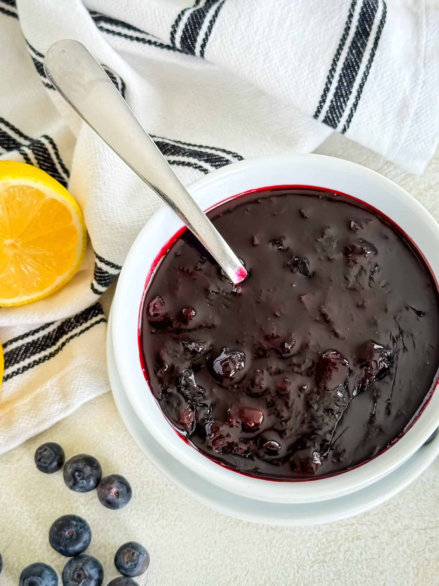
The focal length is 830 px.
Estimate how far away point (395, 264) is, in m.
0.29
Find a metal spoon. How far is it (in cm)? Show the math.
Location: (130, 140)
Edges: (53, 46), (242, 279)
Size in the image = √((242 - 53)² + (279 - 46)²) = 300 px
Actual size ≈ 10.4 cm
Distance = focal length · actual size / size in the image = 830 · 10.4 / 300 = 28.8 cm
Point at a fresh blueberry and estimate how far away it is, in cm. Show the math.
Location: (69, 535)
Edges: (49, 542), (89, 527)
Size in the image = √((89 - 49)² + (542 - 527)²) = 43 px
Actual size ≈ 1.7 cm
Distance = focal length · actual size / size in the image = 830 · 1.7 / 43 = 32.8 cm
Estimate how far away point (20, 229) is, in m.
0.33
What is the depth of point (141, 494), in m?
0.34
